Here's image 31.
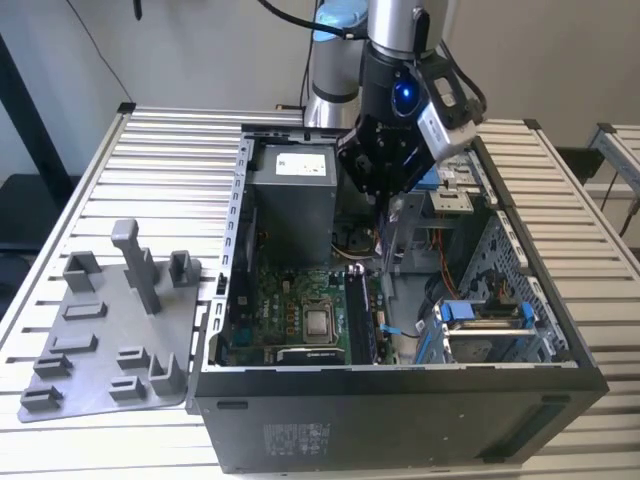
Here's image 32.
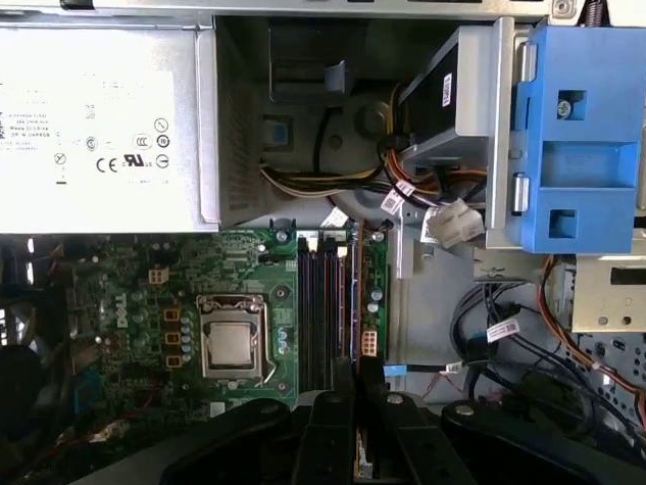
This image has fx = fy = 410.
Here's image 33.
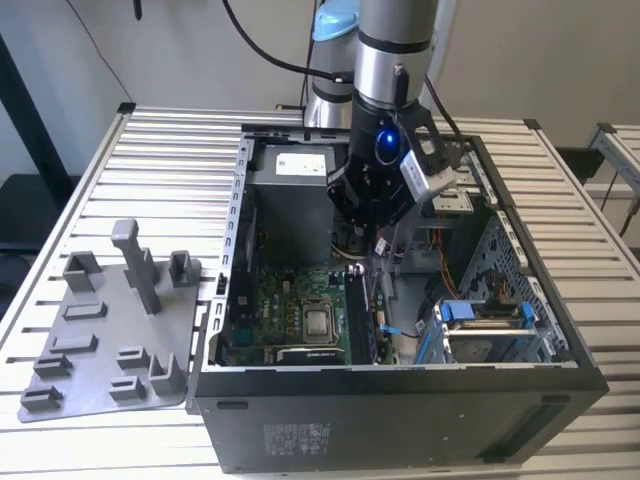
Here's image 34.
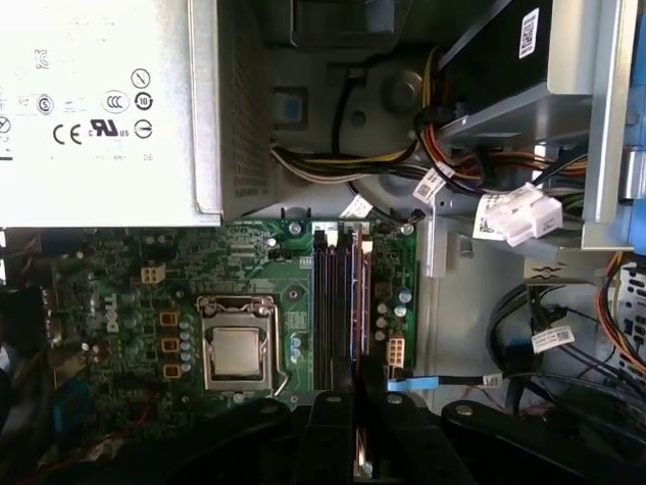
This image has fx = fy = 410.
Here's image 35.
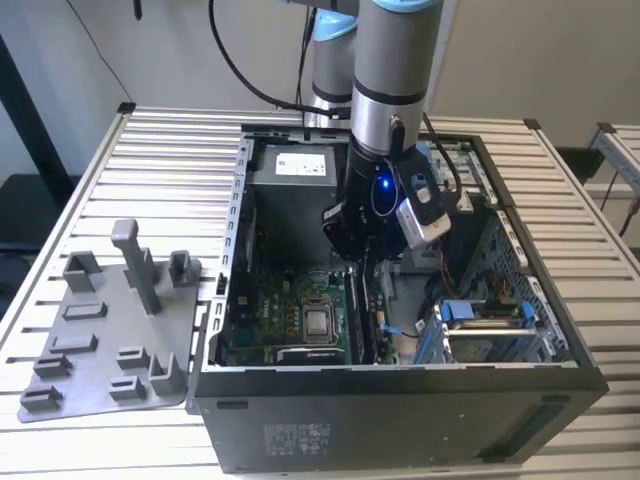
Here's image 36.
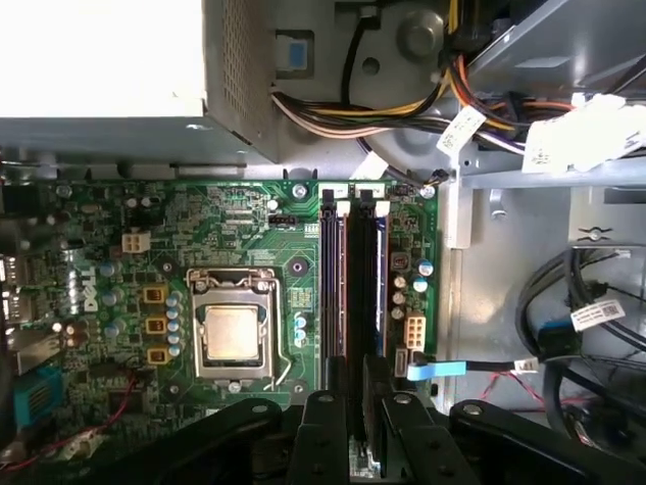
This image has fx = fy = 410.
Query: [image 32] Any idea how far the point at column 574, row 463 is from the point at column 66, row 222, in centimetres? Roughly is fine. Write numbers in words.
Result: eighteen centimetres
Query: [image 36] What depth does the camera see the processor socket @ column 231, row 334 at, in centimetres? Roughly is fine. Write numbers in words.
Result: twenty-three centimetres
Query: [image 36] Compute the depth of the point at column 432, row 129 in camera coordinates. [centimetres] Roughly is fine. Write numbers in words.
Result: twenty-two centimetres
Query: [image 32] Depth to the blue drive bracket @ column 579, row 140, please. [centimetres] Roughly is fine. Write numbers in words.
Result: fifteen centimetres
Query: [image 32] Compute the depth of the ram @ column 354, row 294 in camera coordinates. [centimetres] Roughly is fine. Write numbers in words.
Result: thirty centimetres
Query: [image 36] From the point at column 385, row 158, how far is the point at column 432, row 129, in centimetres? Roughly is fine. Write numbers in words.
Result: three centimetres
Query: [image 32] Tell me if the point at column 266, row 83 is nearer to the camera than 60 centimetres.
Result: yes
